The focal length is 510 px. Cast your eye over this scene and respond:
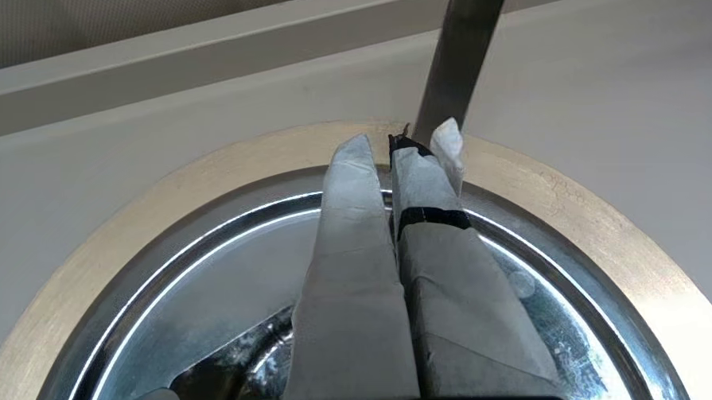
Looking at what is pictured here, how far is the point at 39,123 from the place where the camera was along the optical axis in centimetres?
24.0

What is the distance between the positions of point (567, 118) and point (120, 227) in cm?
20.5

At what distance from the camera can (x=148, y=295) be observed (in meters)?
0.20

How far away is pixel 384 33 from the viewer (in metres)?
0.25

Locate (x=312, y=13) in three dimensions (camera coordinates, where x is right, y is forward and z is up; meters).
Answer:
(-0.021, 0.234, 0.087)

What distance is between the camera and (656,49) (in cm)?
25.3

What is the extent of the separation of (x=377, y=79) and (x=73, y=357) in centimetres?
17.7

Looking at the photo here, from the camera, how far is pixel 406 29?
256 mm

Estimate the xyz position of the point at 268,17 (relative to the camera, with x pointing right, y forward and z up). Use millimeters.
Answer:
(-41, 234, 85)

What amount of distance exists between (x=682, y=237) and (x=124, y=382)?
232mm

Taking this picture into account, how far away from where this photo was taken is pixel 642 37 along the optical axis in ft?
0.84

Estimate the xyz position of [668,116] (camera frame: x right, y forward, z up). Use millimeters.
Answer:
(146, 240, 39)

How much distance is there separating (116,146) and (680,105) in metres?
0.27

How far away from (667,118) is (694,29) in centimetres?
5.7

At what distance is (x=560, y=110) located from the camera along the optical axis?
24.2 centimetres

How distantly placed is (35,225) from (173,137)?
0.07 m

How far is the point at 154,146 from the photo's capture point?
238mm

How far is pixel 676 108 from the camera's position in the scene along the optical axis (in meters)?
0.24
